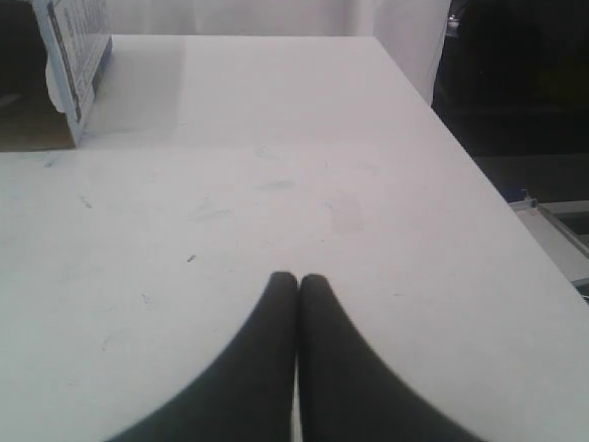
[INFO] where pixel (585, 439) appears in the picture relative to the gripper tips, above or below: Below
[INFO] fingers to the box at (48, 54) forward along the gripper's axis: 12 in
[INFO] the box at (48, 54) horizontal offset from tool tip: Left 8 in
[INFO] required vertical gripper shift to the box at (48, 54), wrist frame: Up 1 in
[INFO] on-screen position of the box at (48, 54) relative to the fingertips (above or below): Above
